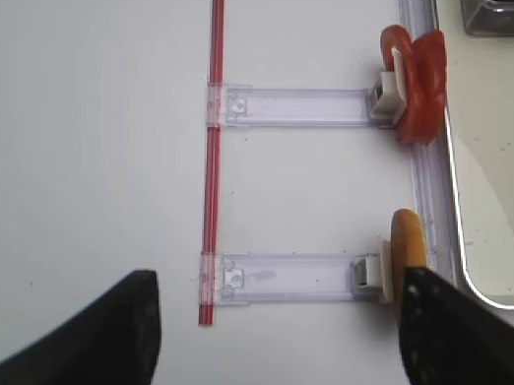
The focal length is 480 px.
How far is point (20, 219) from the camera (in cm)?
36.8
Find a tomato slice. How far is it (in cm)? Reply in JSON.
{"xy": [424, 56], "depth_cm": 34.7}
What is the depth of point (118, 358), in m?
0.080
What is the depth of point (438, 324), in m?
0.092
